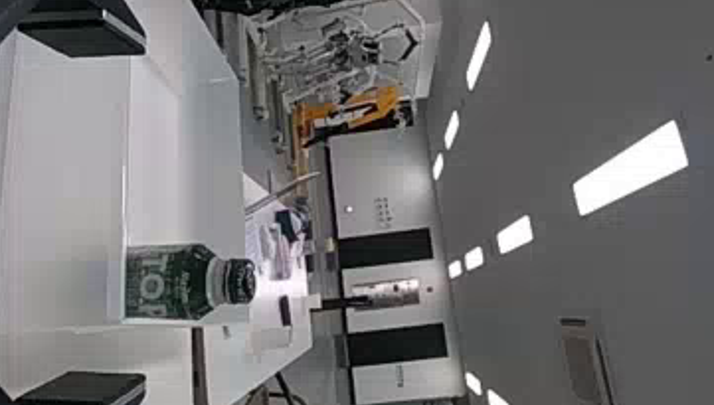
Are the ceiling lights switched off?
No, they're on.
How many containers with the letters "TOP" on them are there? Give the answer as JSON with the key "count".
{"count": 1}
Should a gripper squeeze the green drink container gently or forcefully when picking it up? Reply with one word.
Gently
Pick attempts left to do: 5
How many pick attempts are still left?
5 pick attempts
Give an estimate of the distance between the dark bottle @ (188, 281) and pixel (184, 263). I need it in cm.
1.4 centimeters
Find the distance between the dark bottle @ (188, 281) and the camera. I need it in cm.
29.7 centimeters
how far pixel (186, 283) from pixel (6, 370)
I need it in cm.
12.4 centimeters
